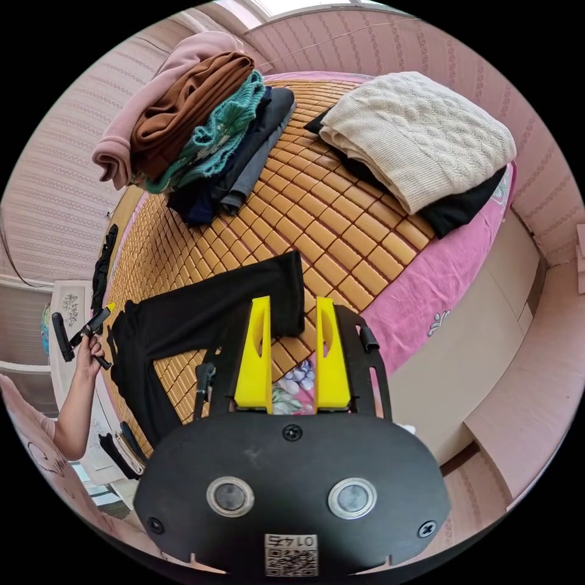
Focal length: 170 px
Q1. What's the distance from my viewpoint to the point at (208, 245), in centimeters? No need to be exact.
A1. 29 cm

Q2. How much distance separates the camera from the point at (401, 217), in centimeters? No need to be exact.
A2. 18 cm

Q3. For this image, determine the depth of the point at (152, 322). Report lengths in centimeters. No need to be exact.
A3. 36 cm

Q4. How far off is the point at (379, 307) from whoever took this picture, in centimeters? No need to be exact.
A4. 19 cm

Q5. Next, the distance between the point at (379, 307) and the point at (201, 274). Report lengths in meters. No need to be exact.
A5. 0.30 m

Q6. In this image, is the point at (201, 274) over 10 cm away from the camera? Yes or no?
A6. Yes

